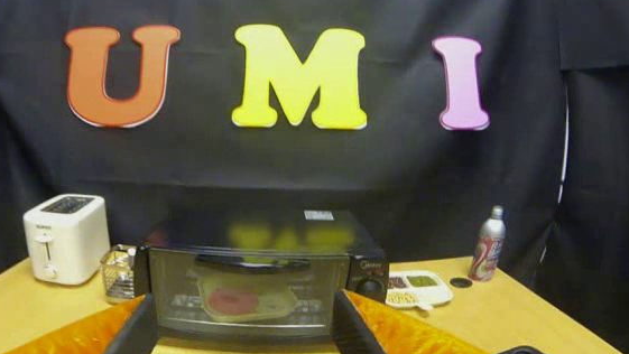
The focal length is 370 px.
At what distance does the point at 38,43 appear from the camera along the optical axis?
0.644 meters

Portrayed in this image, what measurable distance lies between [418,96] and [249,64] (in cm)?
42.8

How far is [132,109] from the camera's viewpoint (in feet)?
2.418

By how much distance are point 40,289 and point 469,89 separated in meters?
1.094

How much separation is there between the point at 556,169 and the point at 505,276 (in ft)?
1.445

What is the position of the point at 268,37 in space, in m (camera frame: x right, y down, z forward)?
(-0.101, -0.378, 0.791)

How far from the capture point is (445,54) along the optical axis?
84.9 cm

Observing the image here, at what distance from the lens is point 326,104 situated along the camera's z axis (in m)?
0.825

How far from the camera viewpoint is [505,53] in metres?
0.894

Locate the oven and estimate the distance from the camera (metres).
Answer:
(258, 277), 0.418 metres

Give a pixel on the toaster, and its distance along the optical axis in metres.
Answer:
[65,238], 0.486 metres

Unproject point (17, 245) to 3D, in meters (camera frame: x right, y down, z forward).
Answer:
(-0.786, 0.241, 0.709)

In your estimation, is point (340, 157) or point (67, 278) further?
point (340, 157)

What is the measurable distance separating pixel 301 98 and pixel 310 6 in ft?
0.919

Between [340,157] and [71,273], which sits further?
[340,157]

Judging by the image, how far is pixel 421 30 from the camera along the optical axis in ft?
2.814

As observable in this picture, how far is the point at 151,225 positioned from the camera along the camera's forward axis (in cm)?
77.1

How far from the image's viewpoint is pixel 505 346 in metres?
0.444

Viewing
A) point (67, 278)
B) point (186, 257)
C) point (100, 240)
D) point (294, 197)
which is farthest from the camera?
point (294, 197)
